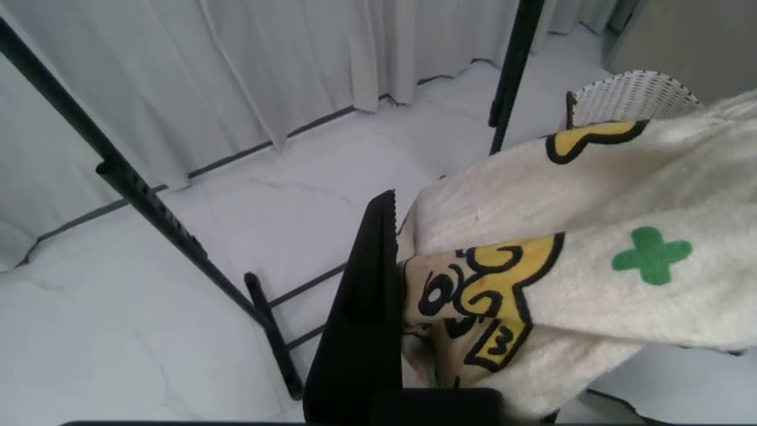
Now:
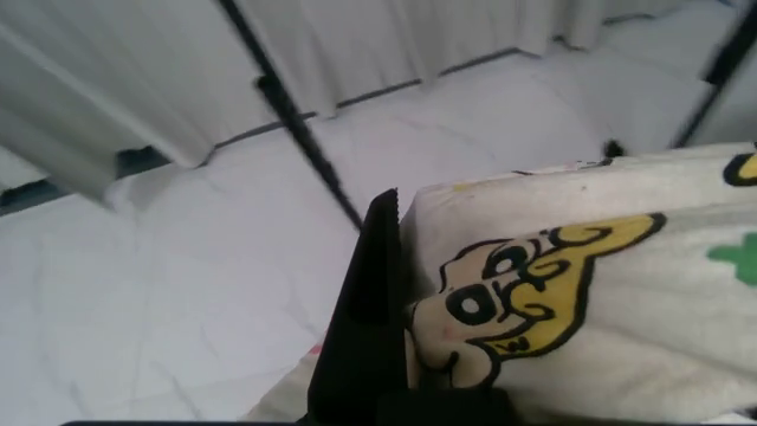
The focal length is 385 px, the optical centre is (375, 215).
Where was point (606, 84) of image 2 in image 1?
[429, 131]
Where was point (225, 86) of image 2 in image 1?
[47, 170]
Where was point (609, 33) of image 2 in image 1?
[423, 91]
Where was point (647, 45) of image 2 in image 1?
[452, 98]
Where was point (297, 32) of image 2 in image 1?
[133, 107]
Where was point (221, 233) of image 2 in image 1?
[62, 339]
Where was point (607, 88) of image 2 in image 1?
[431, 134]
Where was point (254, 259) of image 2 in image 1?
[112, 359]
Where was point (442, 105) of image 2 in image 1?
[297, 163]
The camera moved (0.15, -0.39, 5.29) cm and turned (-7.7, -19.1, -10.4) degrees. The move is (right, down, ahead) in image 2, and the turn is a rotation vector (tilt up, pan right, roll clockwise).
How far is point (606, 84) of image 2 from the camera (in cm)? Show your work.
Match in image 1: (429, 131)
Lens distortion: small
With the camera's turn undone = (429, 131) rotated by (7.7, 19.1, 10.4) degrees = (600, 87)
Disparity in x = 600 - 606 = -6 px, too small to triangulate
Depth by eye ≈ 125.5 cm
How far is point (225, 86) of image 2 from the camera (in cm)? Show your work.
Match in image 1: (47, 170)
Lens distortion: small
With the camera's turn undone = (47, 170) rotated by (7.7, 19.1, 10.4) degrees = (233, 90)
Disparity in x = 233 - 225 = 8 px, too small to triangulate
Depth by eye ≈ 136.5 cm
